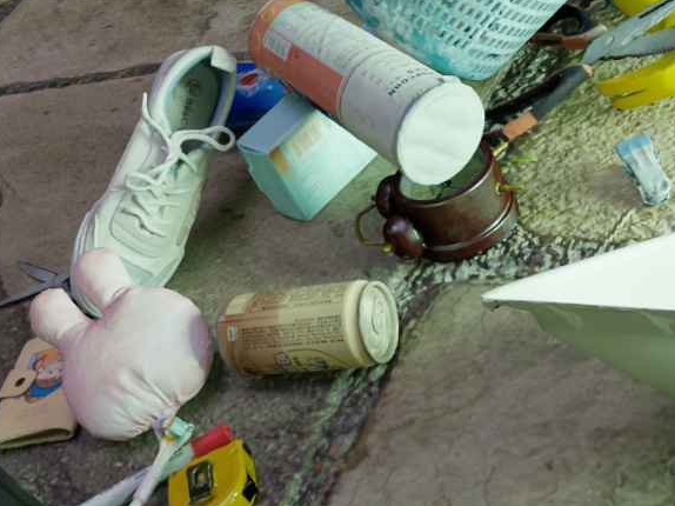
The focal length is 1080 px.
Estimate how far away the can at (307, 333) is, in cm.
73.7
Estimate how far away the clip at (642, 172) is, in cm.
72.0
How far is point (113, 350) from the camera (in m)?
0.777
